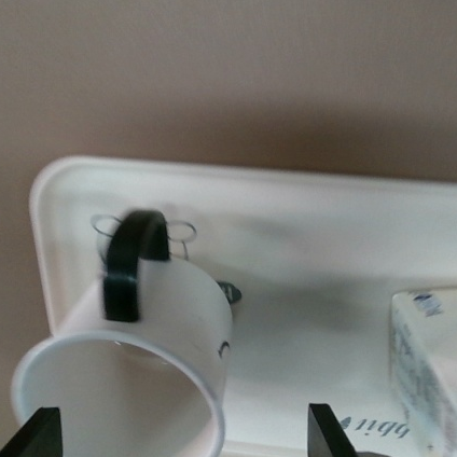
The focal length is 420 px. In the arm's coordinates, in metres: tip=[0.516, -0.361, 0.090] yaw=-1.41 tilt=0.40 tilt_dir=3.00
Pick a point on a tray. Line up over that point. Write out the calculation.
Tray: at (317, 241)
Spot straight below the gripper: (214, 293)
Offset right in the picture ≈ 0.057 m
Offset up in the picture ≈ 0.032 m
Picture right, in the arm's axes = (cos(yaw), sin(yaw)) = (cos(-1.41), sin(-1.41)) = (0.160, -0.987)
Picture up, in the arm's axes = (-sin(yaw), cos(yaw)) = (0.987, 0.160)
Move = offset right × picture right + offset up × picture up = 0.057 × (0.160, -0.987) + 0.032 × (0.987, 0.160) = (0.041, -0.051) m
Goal = tip + move = (0.516, -0.361) + (0.041, -0.051) = (0.557, -0.412) m
Length of the move = √(0.041² + (-0.051)²) = 0.065 m
Lined up already (within 0.02 m)? 0.065 ≥ 0.02, so no
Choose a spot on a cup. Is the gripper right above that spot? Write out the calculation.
Cup: at (134, 371)
Spot straight below the gripper: (214, 293)
Offset right in the picture ≈ -0.050 m
Offset up in the picture ≈ -0.050 m
Picture right, in the arm's axes = (cos(yaw), sin(yaw)) = (cos(-1.41), sin(-1.41)) = (0.160, -0.987)
Picture up, in the arm's axes = (-sin(yaw), cos(yaw)) = (0.987, 0.160)
Move = offset right × picture right + offset up × picture up = -0.050 × (0.160, -0.987) + (-0.050) × (0.987, 0.160) = (-0.057, 0.041) m
Goal = tip + move = (0.516, -0.361) + (-0.057, 0.041) = (0.459, -0.320) m
Length of the move = √((-0.057)² + 0.041²) = 0.070 m
Lined up (within 0.02 m)? 0.070 ≥ 0.02, so no
